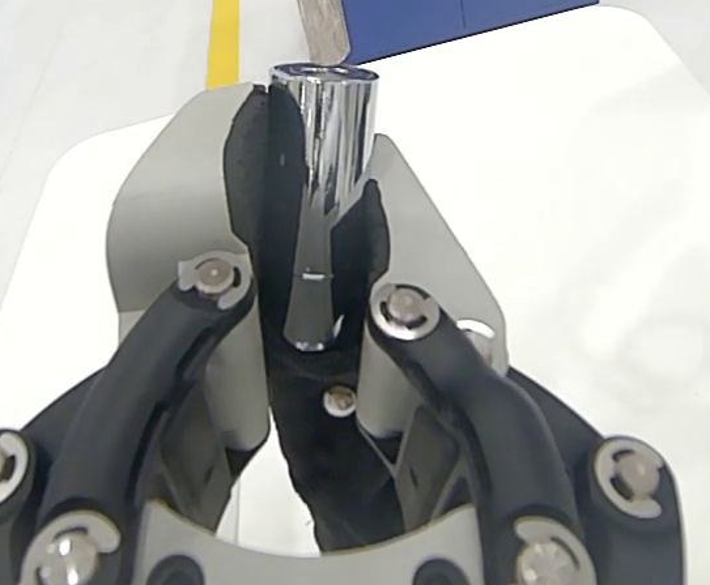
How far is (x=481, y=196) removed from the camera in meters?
0.470

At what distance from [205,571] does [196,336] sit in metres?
0.029

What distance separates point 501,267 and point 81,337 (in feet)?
1.033

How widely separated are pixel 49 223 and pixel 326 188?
1.789ft

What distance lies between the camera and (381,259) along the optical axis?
100mm

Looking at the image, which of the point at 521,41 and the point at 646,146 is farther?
the point at 521,41

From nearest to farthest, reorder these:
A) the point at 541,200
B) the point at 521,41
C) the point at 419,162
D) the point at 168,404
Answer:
the point at 168,404, the point at 541,200, the point at 419,162, the point at 521,41

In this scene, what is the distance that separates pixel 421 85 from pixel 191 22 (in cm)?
157.2

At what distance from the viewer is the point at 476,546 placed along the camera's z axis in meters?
0.073

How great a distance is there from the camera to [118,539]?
69mm

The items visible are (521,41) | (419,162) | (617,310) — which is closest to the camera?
(617,310)

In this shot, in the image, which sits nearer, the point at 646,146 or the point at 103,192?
the point at 646,146

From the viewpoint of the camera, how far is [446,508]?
8.5cm

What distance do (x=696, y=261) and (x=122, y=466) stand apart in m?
0.406

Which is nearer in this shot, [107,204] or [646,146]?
[646,146]

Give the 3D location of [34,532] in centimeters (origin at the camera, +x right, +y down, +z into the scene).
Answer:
(-3.7, 2.8, 7.7)

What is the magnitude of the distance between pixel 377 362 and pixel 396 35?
1.392 meters

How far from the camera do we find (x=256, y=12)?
1.803 m

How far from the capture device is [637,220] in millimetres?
428

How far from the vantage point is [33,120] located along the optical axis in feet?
5.732

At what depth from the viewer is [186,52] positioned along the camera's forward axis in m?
1.755

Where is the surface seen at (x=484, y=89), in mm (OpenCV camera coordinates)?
(115, -177, 536)

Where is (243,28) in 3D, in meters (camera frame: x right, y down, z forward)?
(-0.335, -0.790, 1.768)
